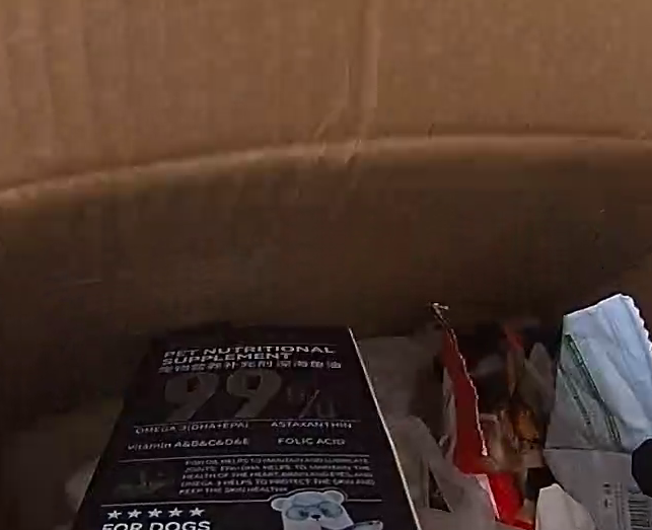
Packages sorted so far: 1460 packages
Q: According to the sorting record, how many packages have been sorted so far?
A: 1460 packages
Q: Tell me which of point column 116, row 306 and the black pet supplement carton located at column 247, row 499 is more distant from the lens. Answer in a sentence.
A: Point column 116, row 306 is the more distant one.
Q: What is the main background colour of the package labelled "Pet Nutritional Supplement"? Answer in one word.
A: Black
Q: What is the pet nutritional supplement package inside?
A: The pet nutritional supplement package is inside a large cardboard box.
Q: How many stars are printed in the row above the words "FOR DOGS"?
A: There are five stars in the row.
